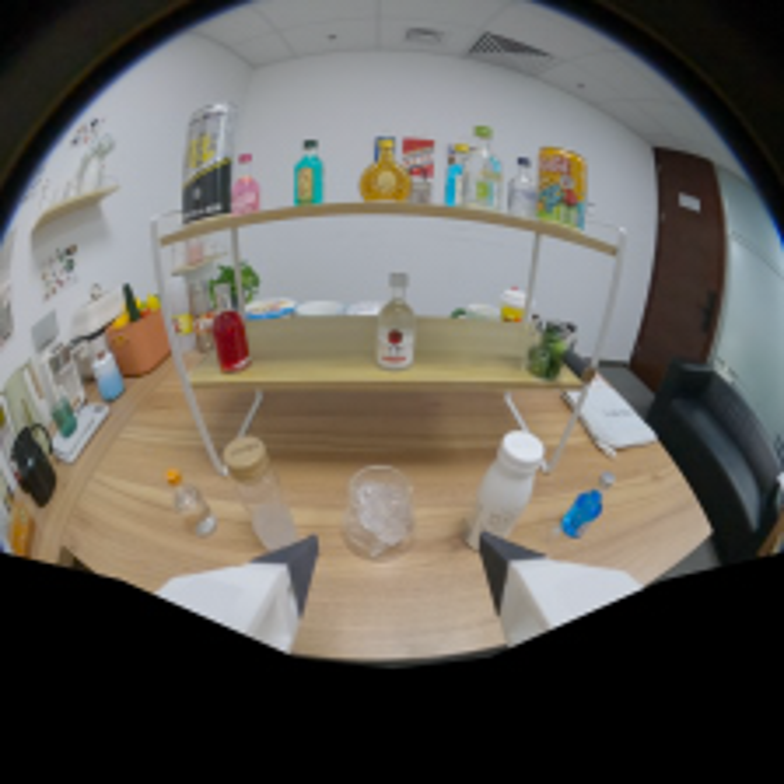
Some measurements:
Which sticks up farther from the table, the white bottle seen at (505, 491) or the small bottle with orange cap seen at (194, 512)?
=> It's the white bottle.
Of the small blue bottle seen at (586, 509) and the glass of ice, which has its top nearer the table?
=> It's the glass of ice.
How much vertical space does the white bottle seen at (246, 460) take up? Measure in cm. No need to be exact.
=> Its top is 14 cm up.
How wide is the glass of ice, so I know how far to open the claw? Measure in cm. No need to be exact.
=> Approximately 6 cm.
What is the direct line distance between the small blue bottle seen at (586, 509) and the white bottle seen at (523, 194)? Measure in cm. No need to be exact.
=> I'd say 39 cm.
